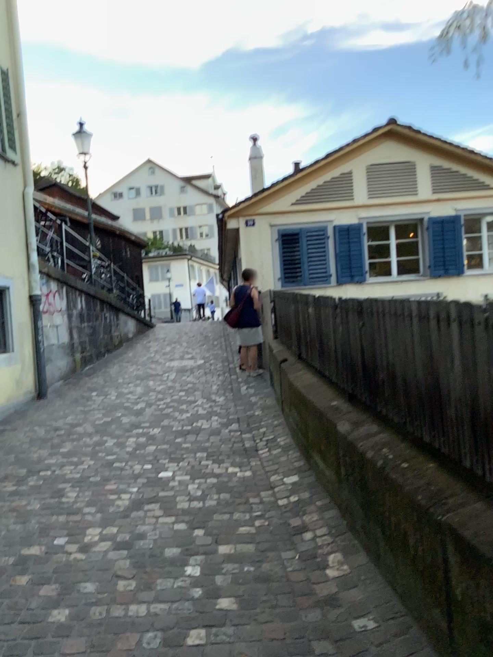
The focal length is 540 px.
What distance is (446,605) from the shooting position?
5.94ft

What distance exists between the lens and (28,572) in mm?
2729

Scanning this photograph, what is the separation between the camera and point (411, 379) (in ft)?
7.57

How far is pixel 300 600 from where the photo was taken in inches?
94.8

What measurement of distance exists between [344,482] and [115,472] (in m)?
1.93

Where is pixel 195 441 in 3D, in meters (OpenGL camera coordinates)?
(-0.45, -1.08, -4.91)

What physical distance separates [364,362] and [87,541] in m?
1.84

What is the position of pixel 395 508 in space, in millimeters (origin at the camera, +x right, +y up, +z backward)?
(602, -750, -2184)

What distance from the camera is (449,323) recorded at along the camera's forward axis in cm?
190

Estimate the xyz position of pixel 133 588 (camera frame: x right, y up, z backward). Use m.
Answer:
(-0.53, -1.26, -2.57)

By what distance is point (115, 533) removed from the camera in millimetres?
3131

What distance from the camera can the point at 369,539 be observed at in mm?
2600

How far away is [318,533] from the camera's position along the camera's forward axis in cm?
299

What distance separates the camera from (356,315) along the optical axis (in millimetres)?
2992

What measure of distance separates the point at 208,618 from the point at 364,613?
25.9 inches
